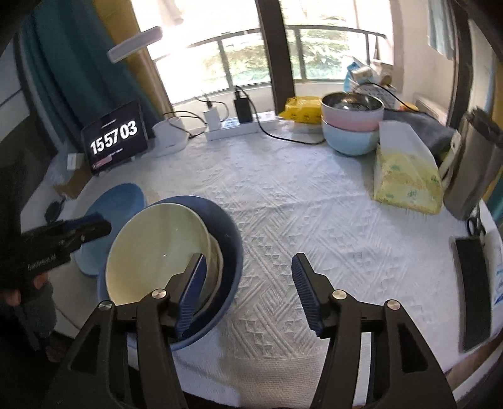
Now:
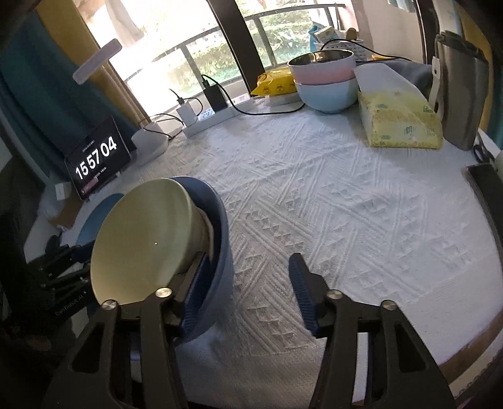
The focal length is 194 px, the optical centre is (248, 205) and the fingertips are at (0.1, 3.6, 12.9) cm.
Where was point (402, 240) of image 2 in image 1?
[377, 292]
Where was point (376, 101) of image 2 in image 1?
[391, 161]
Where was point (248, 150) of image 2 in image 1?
[265, 174]
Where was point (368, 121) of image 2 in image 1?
[379, 178]
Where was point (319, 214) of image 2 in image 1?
[314, 253]
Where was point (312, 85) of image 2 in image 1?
[338, 128]
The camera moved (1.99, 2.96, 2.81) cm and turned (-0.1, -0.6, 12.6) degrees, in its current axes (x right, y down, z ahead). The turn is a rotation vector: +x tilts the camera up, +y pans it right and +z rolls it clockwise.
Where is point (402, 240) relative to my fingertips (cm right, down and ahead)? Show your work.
In image 1: (377, 292)
Lens distortion: too large to triangulate
Depth ≈ 13.4 cm
Right of the camera ≈ 14.1 cm
Down from the camera ≈ 3.2 cm
From the fingertips = (right, down, depth) - fingertips = (14.1, 3.2, 13.4) - (0.1, 3.6, 12.9) = (14.0, -0.4, 0.5) cm
Would closing now pinch that exact spot? no
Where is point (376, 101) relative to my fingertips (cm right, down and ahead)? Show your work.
In image 1: (391, 161)
Lens distortion: too large to triangulate
Depth ≈ 18.2 cm
Right of the camera ≈ 16.5 cm
Down from the camera ≈ -13.4 cm
From the fingertips = (right, down, depth) - fingertips = (16.5, -13.4, 18.2) - (0.1, 3.6, 12.9) = (16.4, -17.0, 5.3) cm
Would closing now pinch that exact spot? no
